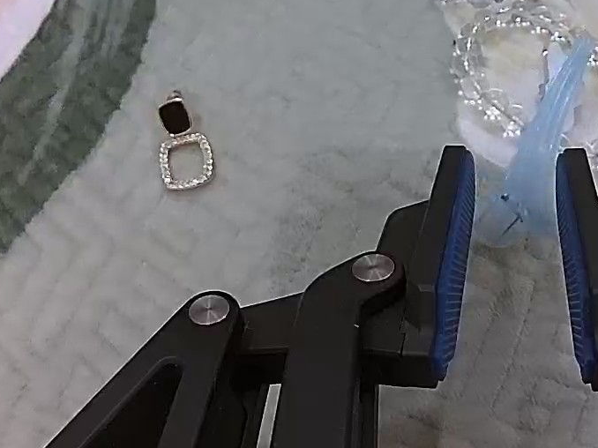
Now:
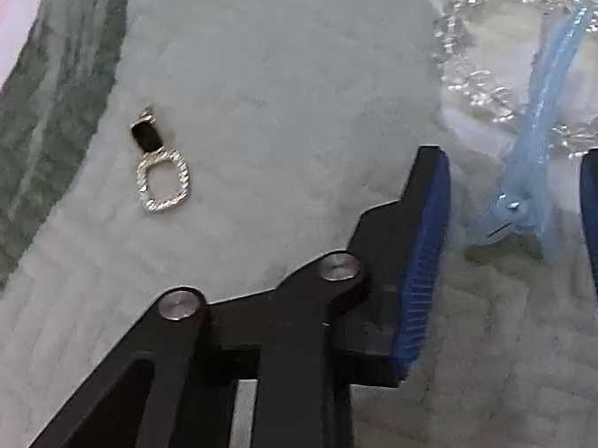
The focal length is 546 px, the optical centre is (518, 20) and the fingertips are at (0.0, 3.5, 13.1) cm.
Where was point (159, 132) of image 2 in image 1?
[188, 114]
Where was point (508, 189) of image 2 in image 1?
[518, 194]
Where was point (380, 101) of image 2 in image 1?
[401, 108]
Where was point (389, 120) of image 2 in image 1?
[409, 125]
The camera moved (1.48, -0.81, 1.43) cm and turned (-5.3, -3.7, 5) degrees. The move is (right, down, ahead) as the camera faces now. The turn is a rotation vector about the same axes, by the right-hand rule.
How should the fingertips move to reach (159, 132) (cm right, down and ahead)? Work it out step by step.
Same point in image 1: (188, 114)
Lens distortion: too large to triangulate
Depth ≈ 11.5 cm
Right of the camera ≈ -9.2 cm
Down from the camera ≈ 2.8 cm
Offset = (right, down, depth) - fingertips = (-9.2, 2.8, 11.5) - (0.0, 3.5, 13.1) = (-9.2, -0.7, -1.6) cm
Between the fingers? no
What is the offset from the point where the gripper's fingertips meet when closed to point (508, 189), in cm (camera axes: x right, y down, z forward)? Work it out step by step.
Same point in image 1: (518, 194)
Lens distortion: small
Corrected for the turn = (518, 194) rotated by (5.3, 3.7, -5) degrees = (566, 138)
Shift in x = 566 - 508 = 58 px
Pixels from centre = 566 - 518 = 48 px
Depth = (focal length × move right - pixels from centre × move ahead) / shift = (546 × 1.48 - 48 × 1.43) / 58 = (808.08 - 68.64) / 58 = 739.44 / 58 = 12.7 cm
Right of the camera ≈ -0.3 cm
Down from the camera ≈ 4.1 cm
Offset = (right, down, depth) - fingertips = (-0.3, 4.1, 12.7) - (0.0, 3.5, 13.1) = (-0.3, 0.6, -0.4) cm
Between the fingers? yes
